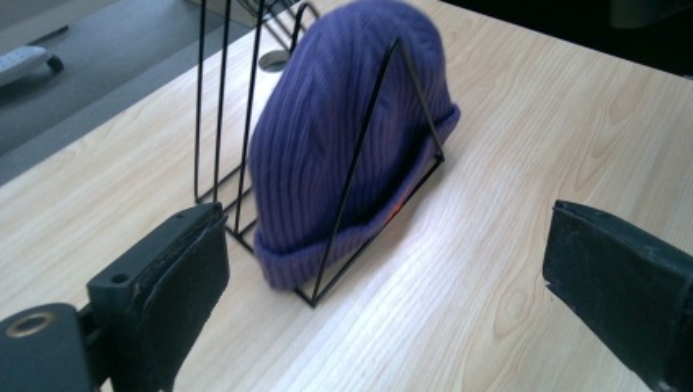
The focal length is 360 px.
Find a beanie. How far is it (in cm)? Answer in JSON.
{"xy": [344, 139], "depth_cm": 21.4}
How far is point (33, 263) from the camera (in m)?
0.32
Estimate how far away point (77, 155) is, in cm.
38.7
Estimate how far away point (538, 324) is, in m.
0.26
